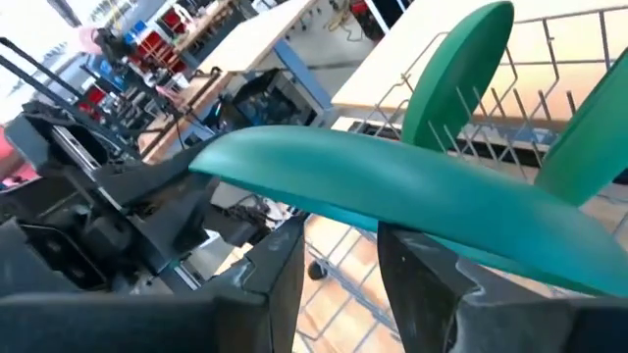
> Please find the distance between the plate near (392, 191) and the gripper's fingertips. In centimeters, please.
2.2
